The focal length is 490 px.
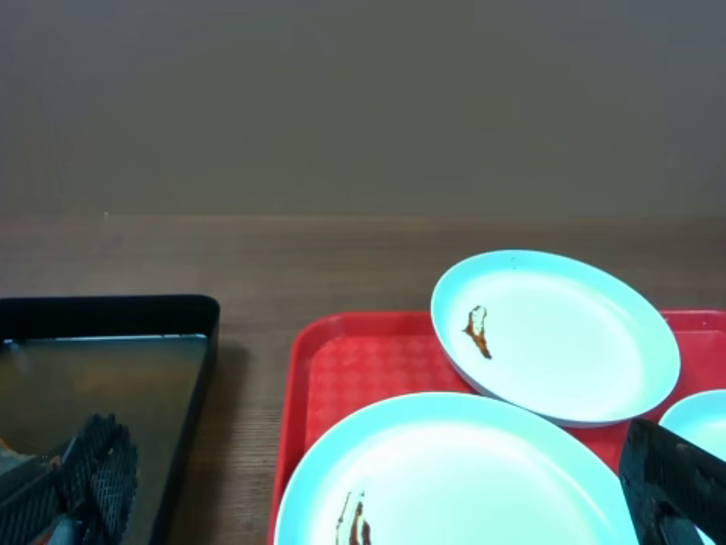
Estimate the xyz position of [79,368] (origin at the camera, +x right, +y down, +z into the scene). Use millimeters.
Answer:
(-203, 69, 356)

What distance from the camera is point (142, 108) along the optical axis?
535mm

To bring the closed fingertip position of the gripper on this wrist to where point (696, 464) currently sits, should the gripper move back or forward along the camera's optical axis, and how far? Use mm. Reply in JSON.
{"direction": "back", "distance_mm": 23}

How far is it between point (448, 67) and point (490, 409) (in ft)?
1.264

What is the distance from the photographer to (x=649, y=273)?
19.93 inches

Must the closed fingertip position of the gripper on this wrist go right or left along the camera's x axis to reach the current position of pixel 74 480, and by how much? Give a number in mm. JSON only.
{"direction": "left", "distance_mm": 48}

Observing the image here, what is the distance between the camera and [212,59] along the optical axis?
51.4 centimetres

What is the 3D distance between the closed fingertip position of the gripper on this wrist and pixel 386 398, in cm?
24.7

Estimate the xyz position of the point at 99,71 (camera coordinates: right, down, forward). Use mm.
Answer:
(-273, -207, 513)

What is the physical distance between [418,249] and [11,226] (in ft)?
1.501

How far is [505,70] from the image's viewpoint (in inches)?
21.21

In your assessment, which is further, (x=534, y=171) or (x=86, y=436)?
(x=534, y=171)

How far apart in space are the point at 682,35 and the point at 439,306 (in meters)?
0.442

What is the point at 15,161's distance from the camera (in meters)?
0.555

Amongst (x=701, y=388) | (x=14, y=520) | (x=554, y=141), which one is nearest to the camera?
(x=14, y=520)

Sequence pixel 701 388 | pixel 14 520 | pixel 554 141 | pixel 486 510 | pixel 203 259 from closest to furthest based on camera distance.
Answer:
1. pixel 14 520
2. pixel 486 510
3. pixel 701 388
4. pixel 203 259
5. pixel 554 141

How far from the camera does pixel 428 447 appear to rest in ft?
0.990

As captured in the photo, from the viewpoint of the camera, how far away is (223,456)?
295mm

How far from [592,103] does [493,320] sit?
0.335m

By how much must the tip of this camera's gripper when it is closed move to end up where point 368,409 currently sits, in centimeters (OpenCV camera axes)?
(0.1, 4.9, 20.4)

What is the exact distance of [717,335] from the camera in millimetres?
408

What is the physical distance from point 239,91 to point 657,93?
0.480 meters

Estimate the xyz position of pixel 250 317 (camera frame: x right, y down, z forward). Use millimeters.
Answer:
(-95, 38, 420)

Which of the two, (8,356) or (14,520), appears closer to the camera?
(14,520)

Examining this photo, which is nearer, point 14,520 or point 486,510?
point 14,520

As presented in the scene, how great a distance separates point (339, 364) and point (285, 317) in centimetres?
7.9

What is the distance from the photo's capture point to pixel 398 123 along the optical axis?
0.561 metres
